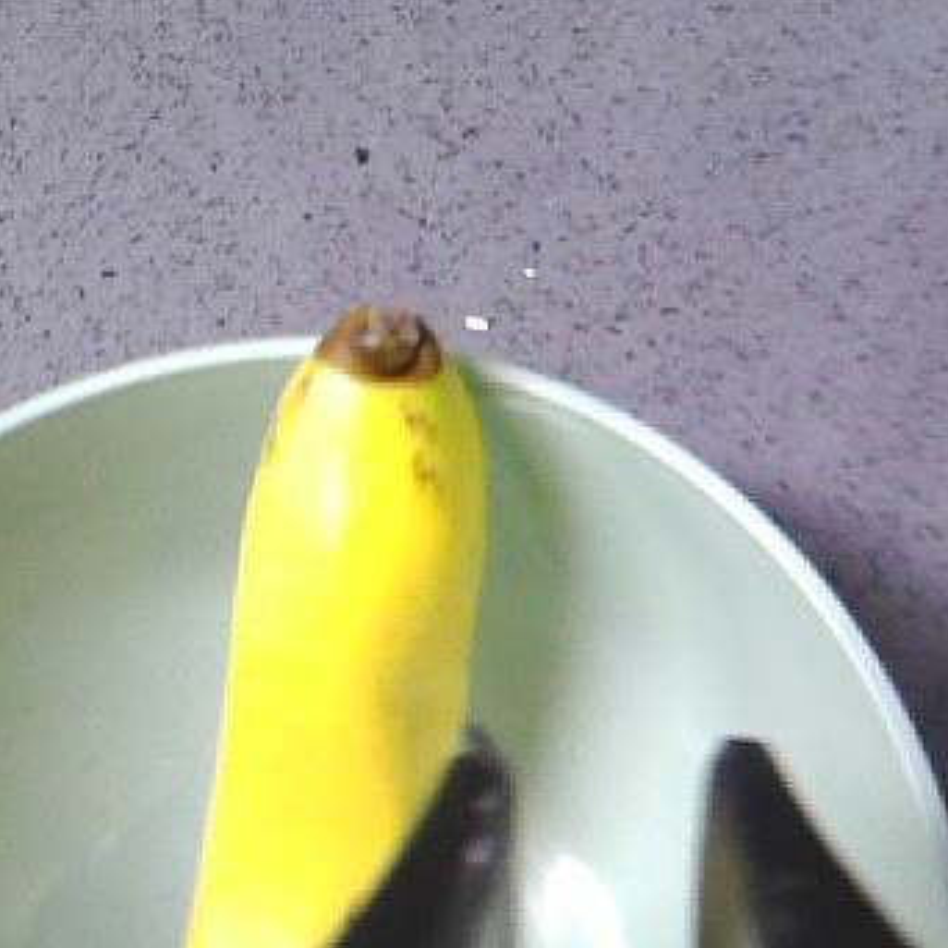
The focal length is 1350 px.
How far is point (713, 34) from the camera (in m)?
0.36
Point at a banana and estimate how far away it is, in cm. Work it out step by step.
Position in the image: (364, 514)
Endpoints: (226, 701), (458, 740)
Size in the image = sqrt((458 - 226)^2 + (740 - 701)^2) = 235 px
True size ≈ 3.8 cm
Distance from the camera = focal length * true size / size in the image = 1350 * 3.8 / 235 = 21.8 cm
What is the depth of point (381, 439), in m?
0.20
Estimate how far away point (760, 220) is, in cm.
33.7
